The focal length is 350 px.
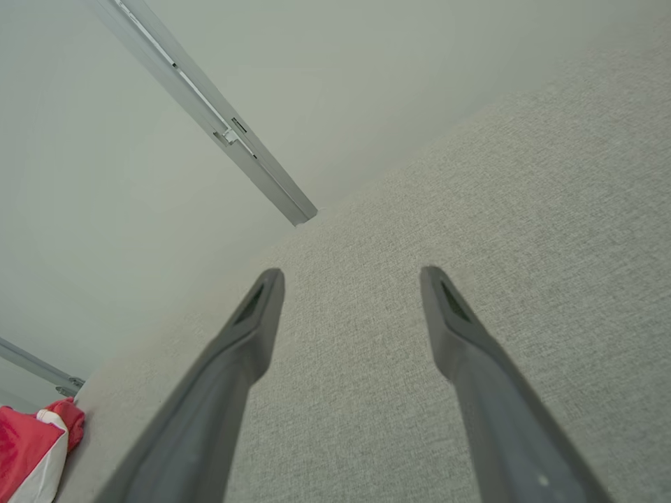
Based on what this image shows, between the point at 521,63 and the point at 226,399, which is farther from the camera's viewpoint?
the point at 521,63

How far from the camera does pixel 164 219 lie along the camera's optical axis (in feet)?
2.617

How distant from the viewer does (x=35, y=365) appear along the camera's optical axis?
108.4 centimetres

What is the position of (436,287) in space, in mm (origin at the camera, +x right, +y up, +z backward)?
(28, -10, -95)

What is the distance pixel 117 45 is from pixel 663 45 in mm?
755

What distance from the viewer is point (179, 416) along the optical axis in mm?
63

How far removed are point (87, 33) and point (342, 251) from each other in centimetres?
62.3

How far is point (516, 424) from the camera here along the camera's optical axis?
0.200 feet

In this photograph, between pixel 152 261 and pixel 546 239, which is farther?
pixel 152 261

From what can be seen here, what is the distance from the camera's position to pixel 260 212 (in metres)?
0.797

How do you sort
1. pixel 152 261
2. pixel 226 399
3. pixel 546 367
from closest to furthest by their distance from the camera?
pixel 226 399
pixel 546 367
pixel 152 261

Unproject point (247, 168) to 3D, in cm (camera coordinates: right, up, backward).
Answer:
(-18.6, 17.7, -73.2)

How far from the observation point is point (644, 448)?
0.127 m

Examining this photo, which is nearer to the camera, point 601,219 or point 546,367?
point 546,367

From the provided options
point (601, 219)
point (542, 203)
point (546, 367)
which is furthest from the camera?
point (542, 203)

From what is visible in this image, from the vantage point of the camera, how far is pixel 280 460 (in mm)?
219

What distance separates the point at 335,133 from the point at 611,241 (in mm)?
575

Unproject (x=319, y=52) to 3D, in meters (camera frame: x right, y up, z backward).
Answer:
(-0.029, 0.354, -0.606)

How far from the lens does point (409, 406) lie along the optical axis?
19.2 centimetres

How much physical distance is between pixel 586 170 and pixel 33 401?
1.323 metres

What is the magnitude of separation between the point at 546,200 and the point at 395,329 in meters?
0.135

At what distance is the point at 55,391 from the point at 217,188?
3.141 ft

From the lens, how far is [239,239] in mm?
836
